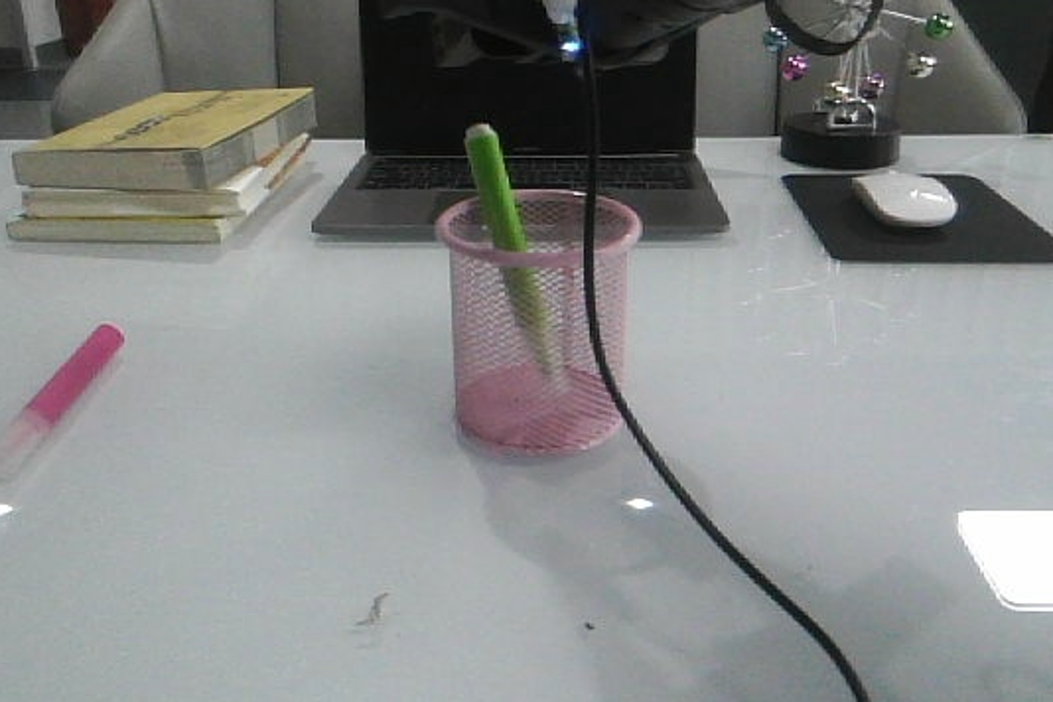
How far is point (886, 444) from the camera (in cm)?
44.8
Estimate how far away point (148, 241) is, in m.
0.695
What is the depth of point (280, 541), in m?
0.385
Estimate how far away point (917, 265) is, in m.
0.648
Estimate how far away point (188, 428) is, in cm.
46.5
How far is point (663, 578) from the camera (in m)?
0.362
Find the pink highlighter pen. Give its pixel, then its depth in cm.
(62, 395), 46.3 cm
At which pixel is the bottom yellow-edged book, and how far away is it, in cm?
(24, 227), 69.7 cm
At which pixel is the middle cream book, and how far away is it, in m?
(233, 194), 0.698 m
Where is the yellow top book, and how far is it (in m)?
(103, 142), 0.726 m
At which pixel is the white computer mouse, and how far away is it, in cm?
(894, 198), 70.3 cm
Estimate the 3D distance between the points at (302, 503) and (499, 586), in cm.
10.1
